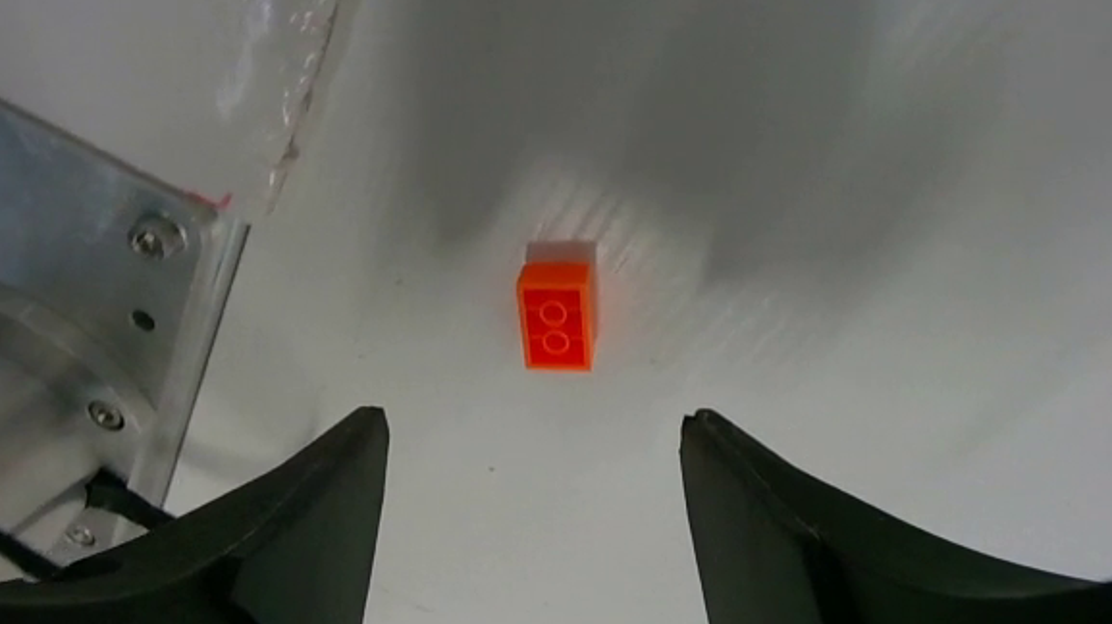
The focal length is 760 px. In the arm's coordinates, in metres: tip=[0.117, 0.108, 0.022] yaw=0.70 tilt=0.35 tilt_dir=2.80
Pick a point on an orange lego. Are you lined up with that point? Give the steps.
Orange lego: pixel (556, 289)
Spot straight below the gripper: (556, 338)
Offset right in the image: about 0.000 m
Offset up in the image: about 0.013 m
Image right, in the arm's axes = (cos(yaw), sin(yaw)) = (cos(0.70), sin(0.70)) = (0.765, 0.644)
Image up, in the arm's axes = (-sin(yaw), cos(yaw)) = (-0.644, 0.765)
Move = offset right * image right + offset up * image up = 0.000 * (0.765, 0.644) + 0.013 * (-0.644, 0.765) = (-0.008, 0.010) m
Target = tip + move = (0.117, 0.108) + (-0.008, 0.010) = (0.109, 0.118) m
Distance to move = sqrt((-0.008)^2 + 0.010^2) = 0.013 m
Lined up (within 0.02 m)? 0.013 < 0.02, so yes
